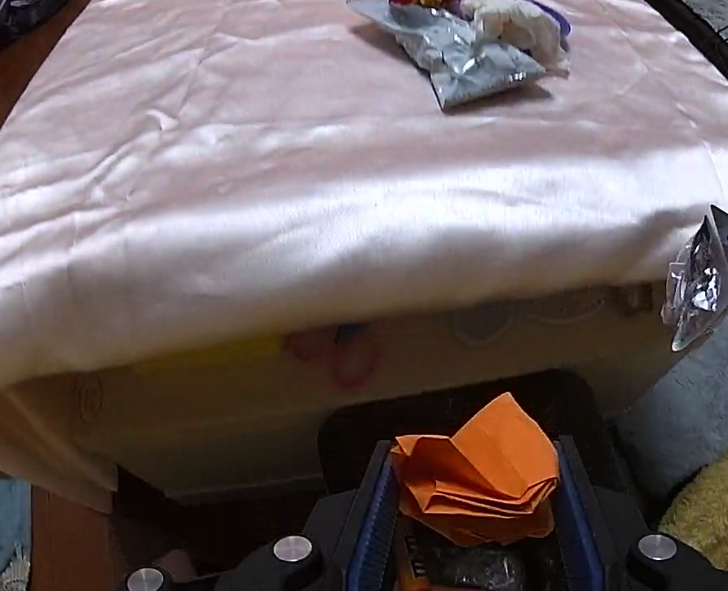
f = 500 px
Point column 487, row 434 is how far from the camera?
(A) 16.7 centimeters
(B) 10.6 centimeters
(B) 10.6 centimeters

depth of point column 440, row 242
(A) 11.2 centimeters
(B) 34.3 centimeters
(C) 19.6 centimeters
(C) 19.6 centimeters

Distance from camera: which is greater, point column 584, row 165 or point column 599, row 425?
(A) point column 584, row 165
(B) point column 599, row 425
(B) point column 599, row 425

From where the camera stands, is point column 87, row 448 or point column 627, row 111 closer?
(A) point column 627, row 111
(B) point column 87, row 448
(A) point column 627, row 111

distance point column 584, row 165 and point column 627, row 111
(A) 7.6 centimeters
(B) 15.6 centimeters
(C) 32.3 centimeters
(A) 7.6 centimeters

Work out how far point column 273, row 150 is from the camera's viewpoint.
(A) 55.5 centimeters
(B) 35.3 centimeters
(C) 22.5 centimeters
(C) 22.5 centimeters

